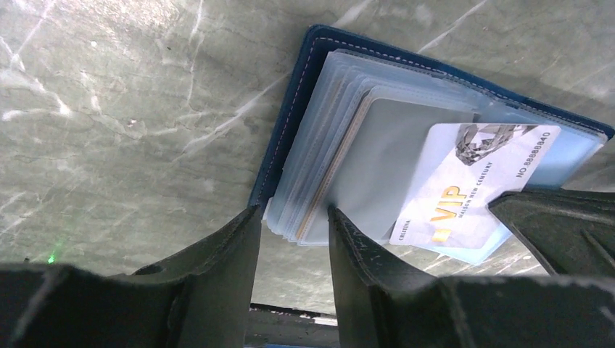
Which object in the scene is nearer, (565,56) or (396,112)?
(396,112)

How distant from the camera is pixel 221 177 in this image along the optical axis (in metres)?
0.15

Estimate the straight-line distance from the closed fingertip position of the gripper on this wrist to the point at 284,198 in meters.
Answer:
0.008

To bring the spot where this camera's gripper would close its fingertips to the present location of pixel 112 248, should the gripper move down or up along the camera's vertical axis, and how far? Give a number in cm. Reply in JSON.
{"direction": "down", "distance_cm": 2.3}

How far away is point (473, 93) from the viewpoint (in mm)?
130

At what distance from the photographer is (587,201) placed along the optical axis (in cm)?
13.8

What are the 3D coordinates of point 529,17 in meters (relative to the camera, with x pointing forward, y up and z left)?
(0.122, 0.062, -0.088)

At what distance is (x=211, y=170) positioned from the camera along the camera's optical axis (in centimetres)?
14.8

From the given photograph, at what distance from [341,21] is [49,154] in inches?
5.11

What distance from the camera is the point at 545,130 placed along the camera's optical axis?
0.13 meters

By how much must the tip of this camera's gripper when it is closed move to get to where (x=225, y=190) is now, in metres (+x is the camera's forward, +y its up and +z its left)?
(0.009, 0.010, 0.035)

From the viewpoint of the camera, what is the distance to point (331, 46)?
116mm

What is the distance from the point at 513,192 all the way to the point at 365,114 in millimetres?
91

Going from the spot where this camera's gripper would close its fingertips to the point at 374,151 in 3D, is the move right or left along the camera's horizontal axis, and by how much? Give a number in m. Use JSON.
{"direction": "right", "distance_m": 0.033}

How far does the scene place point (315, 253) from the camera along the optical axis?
0.21 meters

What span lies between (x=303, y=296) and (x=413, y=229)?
12.0 cm

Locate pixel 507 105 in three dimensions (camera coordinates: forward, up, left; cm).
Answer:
(13.1, 3.0, -8.5)

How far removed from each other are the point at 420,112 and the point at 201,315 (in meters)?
0.10

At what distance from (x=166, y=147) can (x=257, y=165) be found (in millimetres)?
41

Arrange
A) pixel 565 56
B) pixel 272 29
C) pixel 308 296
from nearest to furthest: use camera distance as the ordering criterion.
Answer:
1. pixel 272 29
2. pixel 565 56
3. pixel 308 296

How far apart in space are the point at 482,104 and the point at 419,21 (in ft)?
0.14

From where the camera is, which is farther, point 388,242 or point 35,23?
point 388,242

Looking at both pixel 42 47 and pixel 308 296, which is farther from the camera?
pixel 308 296

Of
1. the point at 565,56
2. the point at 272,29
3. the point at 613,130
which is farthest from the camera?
the point at 613,130

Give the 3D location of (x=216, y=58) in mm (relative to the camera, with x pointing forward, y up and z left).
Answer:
(114, 43, 33)

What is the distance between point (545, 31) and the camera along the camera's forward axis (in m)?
0.13

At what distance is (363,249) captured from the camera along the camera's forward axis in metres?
0.09
